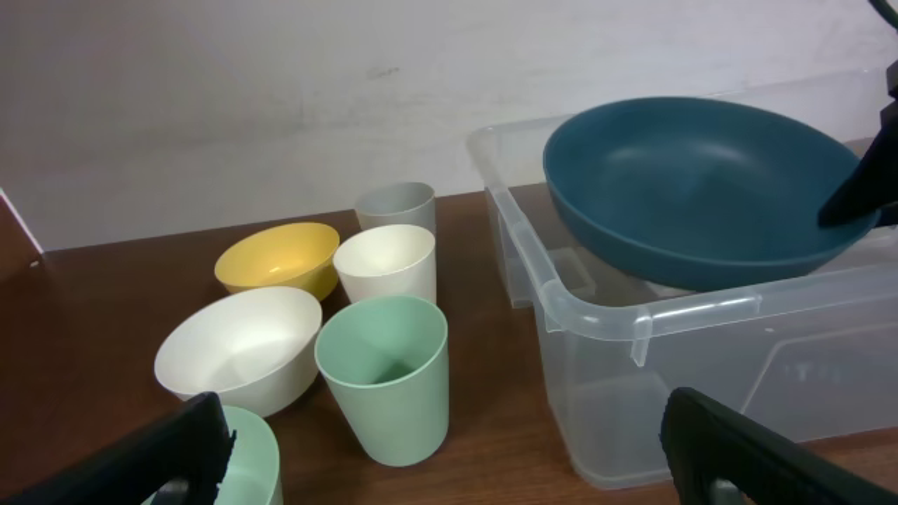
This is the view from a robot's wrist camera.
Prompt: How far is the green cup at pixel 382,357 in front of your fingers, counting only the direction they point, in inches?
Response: 6.6 in

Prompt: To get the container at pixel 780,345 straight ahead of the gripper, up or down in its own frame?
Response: down

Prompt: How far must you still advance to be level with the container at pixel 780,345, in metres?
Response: 0.083 m

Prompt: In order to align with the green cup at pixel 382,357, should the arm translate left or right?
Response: left

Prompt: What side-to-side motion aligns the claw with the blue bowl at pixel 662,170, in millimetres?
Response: right by 159 mm

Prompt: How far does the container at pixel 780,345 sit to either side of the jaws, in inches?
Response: right by 5.5 in

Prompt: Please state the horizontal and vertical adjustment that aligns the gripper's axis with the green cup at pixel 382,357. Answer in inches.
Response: left by 1.8 in, down by 4.7 in

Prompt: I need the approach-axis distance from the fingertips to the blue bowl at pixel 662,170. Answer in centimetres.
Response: 26.3 cm

